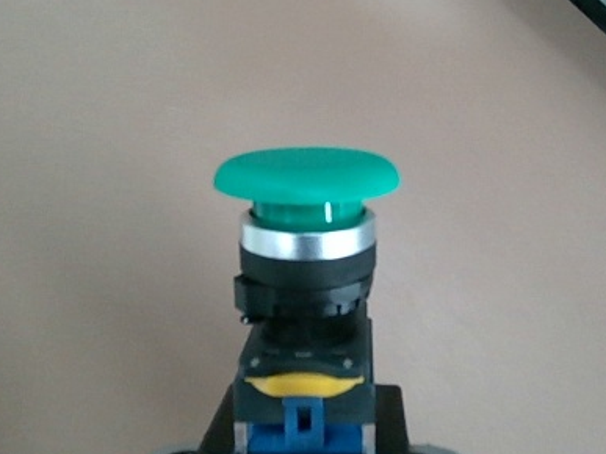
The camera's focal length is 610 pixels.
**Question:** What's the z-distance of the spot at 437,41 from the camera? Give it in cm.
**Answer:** It's about 43.9 cm away.

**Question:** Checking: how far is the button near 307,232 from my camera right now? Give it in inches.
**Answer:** Close to 4.7 in.

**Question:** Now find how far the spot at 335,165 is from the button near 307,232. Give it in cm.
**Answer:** About 1.6 cm apart.

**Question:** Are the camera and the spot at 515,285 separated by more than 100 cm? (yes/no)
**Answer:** no

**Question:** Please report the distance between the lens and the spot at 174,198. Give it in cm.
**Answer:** The spot at 174,198 sits about 42.8 cm away.

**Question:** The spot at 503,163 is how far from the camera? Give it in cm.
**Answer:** Close to 43.0 cm.

